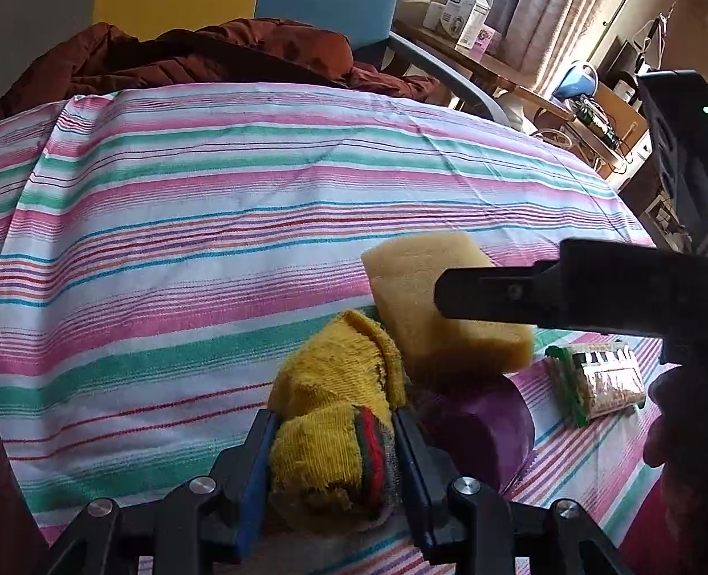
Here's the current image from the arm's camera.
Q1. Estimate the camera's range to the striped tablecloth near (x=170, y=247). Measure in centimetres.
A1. 16.2

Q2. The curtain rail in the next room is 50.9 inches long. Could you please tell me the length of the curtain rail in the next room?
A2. 50.9 inches

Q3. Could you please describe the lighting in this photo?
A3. Daylight, with some shadowed areas

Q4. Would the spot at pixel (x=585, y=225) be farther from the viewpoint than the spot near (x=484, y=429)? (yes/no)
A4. yes

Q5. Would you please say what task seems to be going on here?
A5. A gripper seems to be picking up a bundled yellow cloth item from a striped cloth surface.

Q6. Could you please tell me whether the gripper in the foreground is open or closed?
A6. Partly open, around a yellow item

